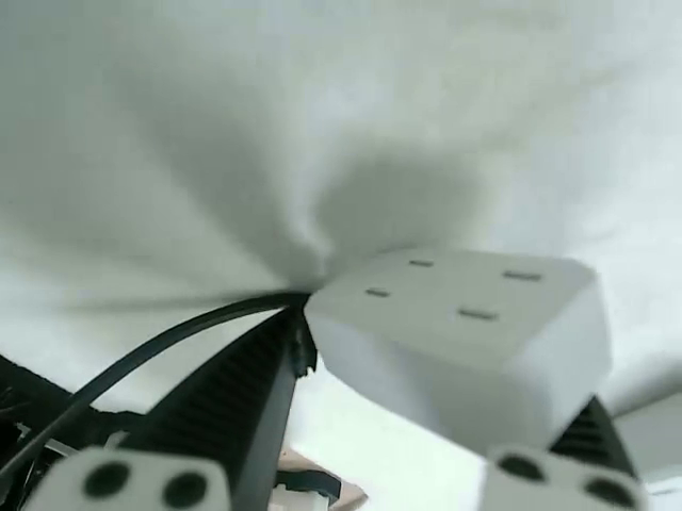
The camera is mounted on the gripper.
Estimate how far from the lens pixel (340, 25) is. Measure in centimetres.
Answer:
The depth is 8.0cm.
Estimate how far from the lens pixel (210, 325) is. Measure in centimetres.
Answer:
The depth is 13.6cm.
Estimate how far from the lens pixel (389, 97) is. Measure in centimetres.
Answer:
The depth is 8.7cm.
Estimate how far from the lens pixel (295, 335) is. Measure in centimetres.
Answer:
The depth is 12.0cm.
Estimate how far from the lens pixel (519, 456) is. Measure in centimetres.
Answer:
The depth is 7.7cm.
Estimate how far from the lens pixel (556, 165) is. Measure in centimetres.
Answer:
The depth is 9.1cm.
